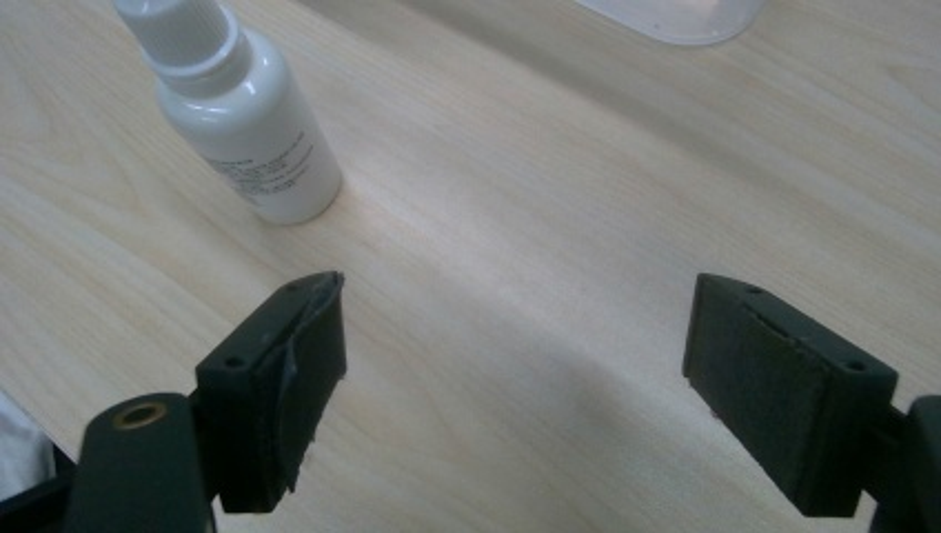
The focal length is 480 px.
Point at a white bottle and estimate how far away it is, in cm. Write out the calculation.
Position in the image: (229, 98)
Edges: (176, 128), (288, 69)
Size in the image = √((288 − 176)² + (128 − 69)²) = 127 px
Actual size ≈ 2.8 cm
Distance from the camera = focal length × actual size ÷ size in the image = 480 × 2.8 ÷ 127 = 10.6 cm
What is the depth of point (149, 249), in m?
0.150
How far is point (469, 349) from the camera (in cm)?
13.8
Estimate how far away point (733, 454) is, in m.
0.127
